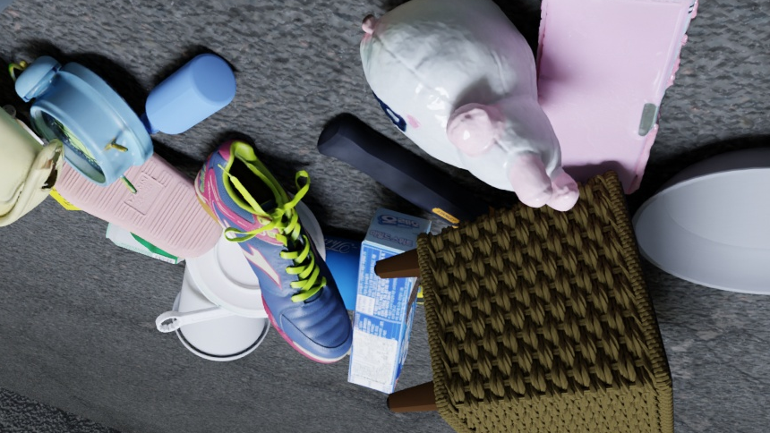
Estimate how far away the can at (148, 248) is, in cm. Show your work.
Edges: (106, 229), (178, 263)
True span parallel to the image plane ≈ 10.0 cm
Span in pixels = √((178 - 106)² + (263 - 229)²) = 80 px
Focal length ≈ 820 px
Depth = focal length · true span / span in pixels = 820 · 10.0 / 80 = 102.5 cm
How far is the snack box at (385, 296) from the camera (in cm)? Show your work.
Edges: (399, 212), (366, 387)
True span parallel to the image plane ≈ 18.5 cm
Span in pixels = √((399 - 366)² + (387 - 212)²) = 178 px
Depth = focal length · true span / span in pixels = 820 · 18.5 / 178 = 85.2 cm
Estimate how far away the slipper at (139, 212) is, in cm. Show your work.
Edges: (63, 165), (217, 240)
True span parallel to the image plane ≈ 18.4 cm
Span in pixels = √((217 - 63)² + (240 - 165)²) = 171 px
Depth = focal length · true span / span in pixels = 820 · 18.4 / 171 = 88.2 cm
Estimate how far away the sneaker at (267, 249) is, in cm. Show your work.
Edges: (225, 142), (346, 354)
True span parallel to the image plane ≈ 24.1 cm
Span in pixels = √((346 - 225)² + (354 - 142)²) = 244 px
Depth = focal length · true span / span in pixels = 820 · 24.1 / 244 = 81.0 cm
